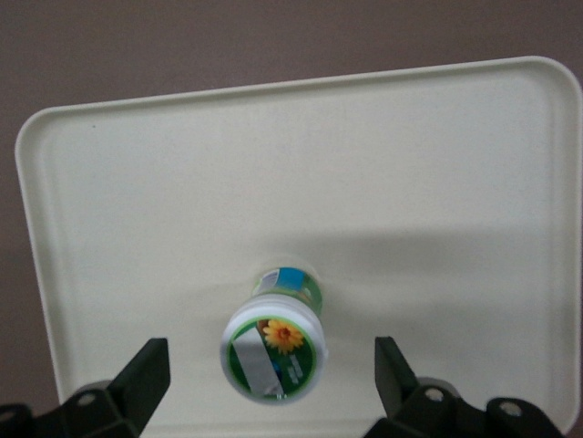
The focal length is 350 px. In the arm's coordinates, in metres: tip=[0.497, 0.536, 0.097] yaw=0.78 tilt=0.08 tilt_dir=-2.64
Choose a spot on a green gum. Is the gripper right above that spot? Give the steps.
Green gum: pixel (273, 342)
Where the gripper would land: (279, 322)
Offset right in the picture ≈ -0.003 m
Offset up in the picture ≈ -0.011 m
Picture right, in the arm's axes = (cos(yaw), sin(yaw)) = (cos(0.78), sin(0.78)) = (0.711, 0.703)
Picture up, in the arm's axes = (-sin(yaw), cos(yaw)) = (-0.703, 0.711)
Move = offset right × picture right + offset up × picture up = -0.003 × (0.711, 0.703) + (-0.011) × (-0.703, 0.711) = (0.006, -0.010) m
Goal = tip + move = (0.497, 0.536) + (0.006, -0.010) = (0.503, 0.526) m
Distance to move = √(0.006² + (-0.010)²) = 0.012 m
Lined up (within 0.02 m)? 0.012 < 0.02, so yes
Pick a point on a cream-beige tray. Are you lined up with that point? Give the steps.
Cream-beige tray: pixel (437, 174)
Where the gripper would land: (279, 322)
Offset right in the picture ≈ 0.100 m
Offset up in the picture ≈ 0.073 m
Picture right, in the arm's axes = (cos(yaw), sin(yaw)) = (cos(0.78), sin(0.78)) = (0.711, 0.703)
Picture up, in the arm's axes = (-sin(yaw), cos(yaw)) = (-0.703, 0.711)
Move = offset right × picture right + offset up × picture up = 0.100 × (0.711, 0.703) + 0.073 × (-0.703, 0.711) = (0.020, 0.122) m
Goal = tip + move = (0.497, 0.536) + (0.020, 0.122) = (0.517, 0.658) m
Distance to move = √(0.020² + 0.122²) = 0.124 m
Lined up (within 0.02 m)? 0.124 ≥ 0.02, so no
